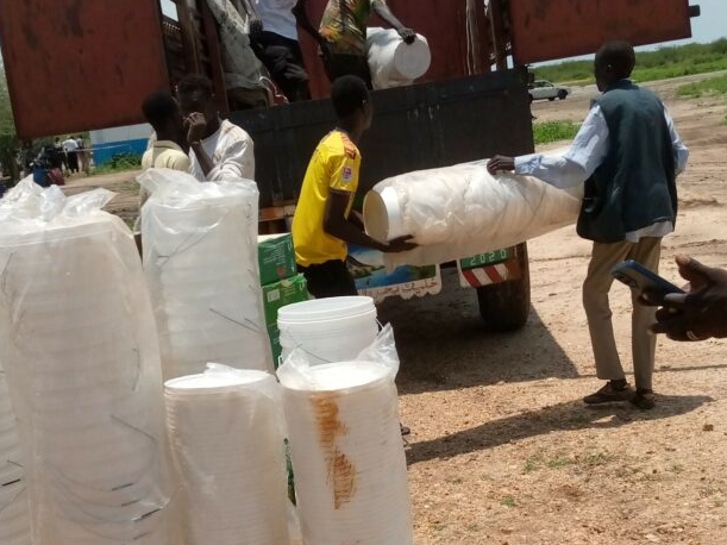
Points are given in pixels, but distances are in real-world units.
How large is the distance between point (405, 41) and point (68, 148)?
38.6 meters

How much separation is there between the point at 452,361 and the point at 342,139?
8.84ft

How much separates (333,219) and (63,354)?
2206mm

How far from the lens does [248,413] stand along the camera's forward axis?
11.0 feet

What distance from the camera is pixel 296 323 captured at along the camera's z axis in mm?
3686

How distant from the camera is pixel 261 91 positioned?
27.8ft

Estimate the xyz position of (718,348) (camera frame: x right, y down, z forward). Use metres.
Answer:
(2.21, 0.47, 6.81)

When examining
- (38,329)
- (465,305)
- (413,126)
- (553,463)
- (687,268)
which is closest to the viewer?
(687,268)

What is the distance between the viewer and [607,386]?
19.4 ft

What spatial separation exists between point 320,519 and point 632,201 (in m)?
2.94

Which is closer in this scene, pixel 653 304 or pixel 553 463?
pixel 653 304

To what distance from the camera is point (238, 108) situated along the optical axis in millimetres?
8580

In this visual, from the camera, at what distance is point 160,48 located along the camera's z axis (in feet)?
23.8

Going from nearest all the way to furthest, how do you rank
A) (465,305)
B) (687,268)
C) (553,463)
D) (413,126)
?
(687,268), (553,463), (413,126), (465,305)

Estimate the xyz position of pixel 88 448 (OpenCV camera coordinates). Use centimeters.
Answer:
(-81, 52, 321)

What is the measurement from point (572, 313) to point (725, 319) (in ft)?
21.8

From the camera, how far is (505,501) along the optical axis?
4706 millimetres

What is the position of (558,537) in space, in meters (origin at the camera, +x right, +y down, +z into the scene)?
(0.76, 1.03, 4.24)

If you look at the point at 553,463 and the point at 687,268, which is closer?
the point at 687,268

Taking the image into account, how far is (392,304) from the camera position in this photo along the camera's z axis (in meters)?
10.0

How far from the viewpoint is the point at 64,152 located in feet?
142

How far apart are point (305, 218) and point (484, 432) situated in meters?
1.51
